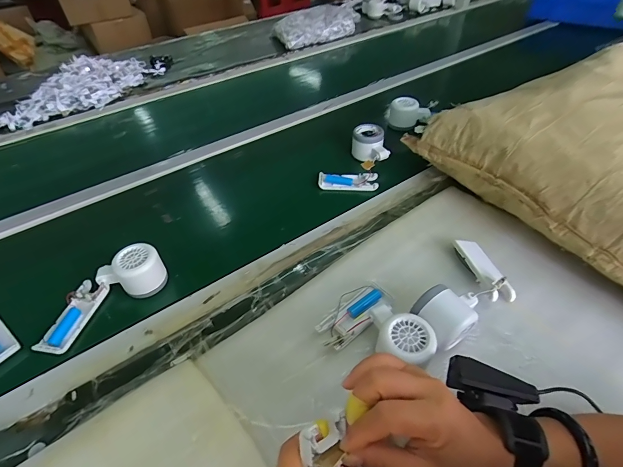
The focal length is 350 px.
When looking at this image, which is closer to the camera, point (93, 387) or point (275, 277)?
point (93, 387)

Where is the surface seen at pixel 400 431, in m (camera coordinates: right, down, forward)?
(0.058, 0.131, 0.233)

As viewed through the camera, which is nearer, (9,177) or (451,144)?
(451,144)

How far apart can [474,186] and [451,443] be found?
0.42 m

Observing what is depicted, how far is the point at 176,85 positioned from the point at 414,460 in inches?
39.56

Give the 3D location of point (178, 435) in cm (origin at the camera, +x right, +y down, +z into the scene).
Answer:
(-13.5, 20.4, 35.0)

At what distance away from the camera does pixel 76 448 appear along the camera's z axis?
1.100 ft

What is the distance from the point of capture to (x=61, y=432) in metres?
0.35

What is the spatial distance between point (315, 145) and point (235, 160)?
164 millimetres

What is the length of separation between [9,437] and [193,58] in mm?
1103

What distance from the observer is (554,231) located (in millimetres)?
472

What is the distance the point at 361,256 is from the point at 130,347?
32.4 centimetres

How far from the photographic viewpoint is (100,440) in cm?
34.2

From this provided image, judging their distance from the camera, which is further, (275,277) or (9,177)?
(9,177)

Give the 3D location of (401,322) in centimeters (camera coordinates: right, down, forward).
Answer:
(9.6, 9.6, 37.8)

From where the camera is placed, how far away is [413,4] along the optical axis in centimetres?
131.6

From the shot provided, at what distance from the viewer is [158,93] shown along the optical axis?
0.92 m

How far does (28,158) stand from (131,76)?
382 millimetres

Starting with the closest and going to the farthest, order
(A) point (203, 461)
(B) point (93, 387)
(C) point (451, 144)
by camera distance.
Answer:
(A) point (203, 461) < (B) point (93, 387) < (C) point (451, 144)

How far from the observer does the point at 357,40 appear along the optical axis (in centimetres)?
120.9

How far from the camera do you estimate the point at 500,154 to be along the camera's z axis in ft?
1.63

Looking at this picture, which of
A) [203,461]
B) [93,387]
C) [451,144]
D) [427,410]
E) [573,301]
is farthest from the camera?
[451,144]

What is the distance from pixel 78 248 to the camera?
54.2cm
